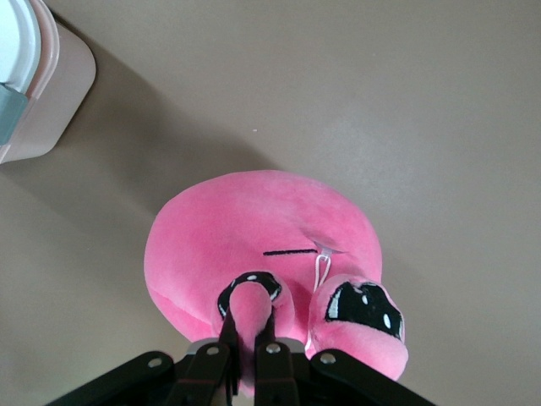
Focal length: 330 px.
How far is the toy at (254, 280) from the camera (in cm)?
21.5
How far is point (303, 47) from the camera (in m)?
0.469
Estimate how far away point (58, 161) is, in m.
0.517
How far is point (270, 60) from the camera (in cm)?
47.4
